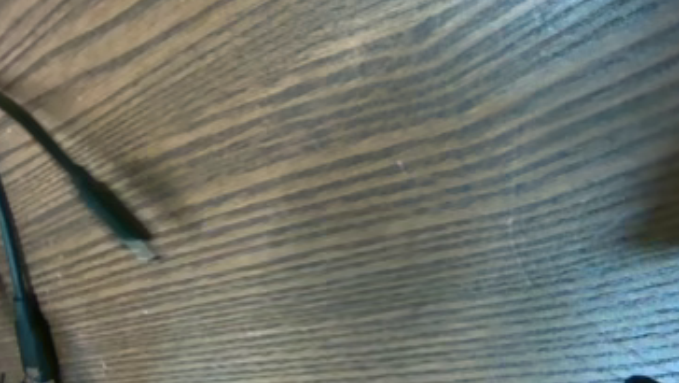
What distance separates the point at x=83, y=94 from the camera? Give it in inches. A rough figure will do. 7
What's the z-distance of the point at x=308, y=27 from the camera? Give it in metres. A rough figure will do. 0.13
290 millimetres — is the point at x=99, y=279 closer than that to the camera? yes
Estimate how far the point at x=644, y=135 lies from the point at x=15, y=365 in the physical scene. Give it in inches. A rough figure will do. 10
